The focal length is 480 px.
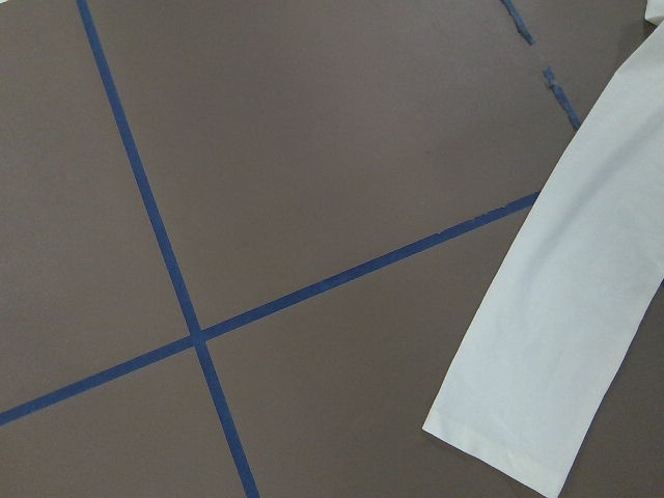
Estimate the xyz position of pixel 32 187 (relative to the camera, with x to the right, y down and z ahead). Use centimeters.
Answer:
(-27.8, -6.0, 44.6)

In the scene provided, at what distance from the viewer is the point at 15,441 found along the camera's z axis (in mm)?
397

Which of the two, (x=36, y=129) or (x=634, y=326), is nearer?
(x=634, y=326)

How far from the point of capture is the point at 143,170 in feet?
1.475

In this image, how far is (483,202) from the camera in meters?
0.442

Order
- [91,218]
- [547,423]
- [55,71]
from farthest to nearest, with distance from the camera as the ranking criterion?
[55,71] → [91,218] → [547,423]

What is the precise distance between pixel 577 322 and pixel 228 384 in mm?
303

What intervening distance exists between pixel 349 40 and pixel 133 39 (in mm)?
215

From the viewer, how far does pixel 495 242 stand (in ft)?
1.425

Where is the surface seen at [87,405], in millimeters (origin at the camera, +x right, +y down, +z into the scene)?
(-205, 128, 403)

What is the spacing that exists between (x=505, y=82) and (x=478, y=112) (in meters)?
0.043

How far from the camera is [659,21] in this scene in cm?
48.4

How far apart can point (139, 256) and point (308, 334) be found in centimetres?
16.7

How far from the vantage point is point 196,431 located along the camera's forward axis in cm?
39.9

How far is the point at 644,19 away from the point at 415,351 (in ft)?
1.349

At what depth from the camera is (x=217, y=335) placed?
0.416 meters

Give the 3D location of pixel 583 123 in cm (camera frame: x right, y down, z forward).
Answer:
(23.8, -12.2, 45.8)

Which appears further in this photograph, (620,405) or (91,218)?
(91,218)

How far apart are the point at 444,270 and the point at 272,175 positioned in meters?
0.179

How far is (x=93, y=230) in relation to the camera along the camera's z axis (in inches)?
17.19

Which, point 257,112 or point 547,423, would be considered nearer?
point 547,423

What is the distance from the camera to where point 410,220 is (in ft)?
1.439

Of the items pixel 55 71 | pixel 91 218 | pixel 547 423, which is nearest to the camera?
pixel 547 423
